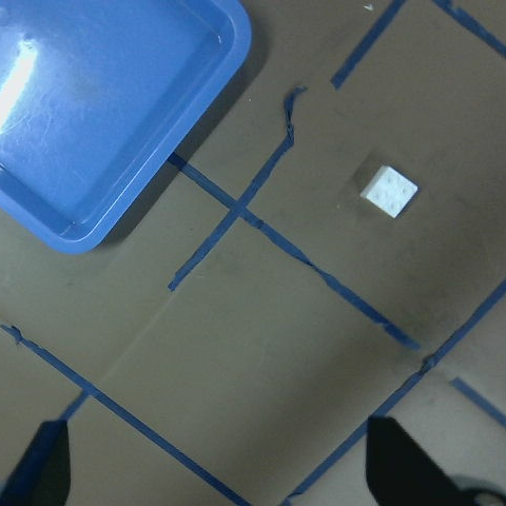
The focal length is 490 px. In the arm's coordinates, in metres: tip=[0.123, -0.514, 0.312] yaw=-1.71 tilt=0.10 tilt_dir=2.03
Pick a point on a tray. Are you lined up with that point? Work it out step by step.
Tray: pixel (57, 102)
Spot straight below the gripper: (218, 265)
Gap right in the image ≈ -0.148 m
Gap up in the image ≈ 0.154 m
Image right, in the arm's axes = (cos(yaw), sin(yaw)) = (cos(-1.71), sin(-1.71)) = (-0.139, -0.990)
Image up, in the arm's axes = (-sin(yaw), cos(yaw)) = (0.990, -0.139)
Move = gap right * image right + gap up * image up = -0.148 * (-0.139, -0.990) + 0.154 * (0.990, -0.139) = (0.173, 0.125) m
New position = tip + move = (0.123, -0.514) + (0.173, 0.125) = (0.296, -0.389) m
Distance to move = sqrt(0.173^2 + 0.125^2) = 0.213 m
Lined up (within 0.02 m)? 0.213 >= 0.02, so no
